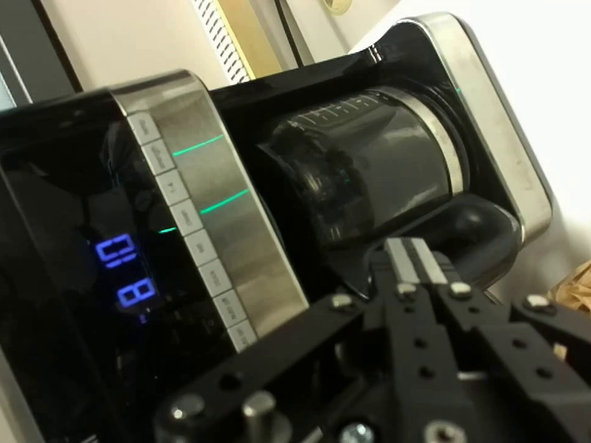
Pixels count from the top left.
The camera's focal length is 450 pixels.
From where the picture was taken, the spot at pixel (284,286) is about 9.0 inches away.
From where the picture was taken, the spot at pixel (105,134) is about 8.5 inches away.
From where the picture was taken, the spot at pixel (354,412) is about 3.5 inches away.
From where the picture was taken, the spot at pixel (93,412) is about 7.6 inches away.
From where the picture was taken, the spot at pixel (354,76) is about 13.7 inches away.
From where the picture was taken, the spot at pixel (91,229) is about 8.1 inches away.
